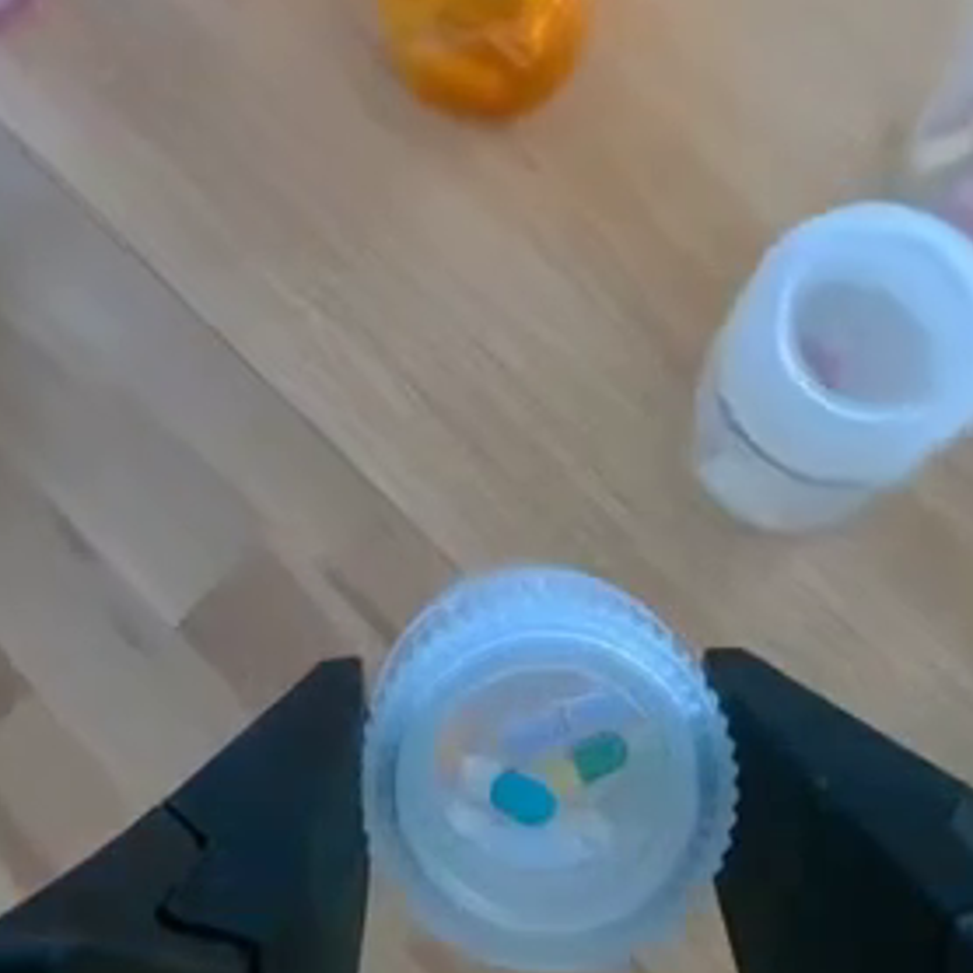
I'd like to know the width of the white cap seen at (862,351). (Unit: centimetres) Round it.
I'd put it at 3 cm.
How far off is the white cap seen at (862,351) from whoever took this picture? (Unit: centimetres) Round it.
Roughly 14 cm from the viewpoint.
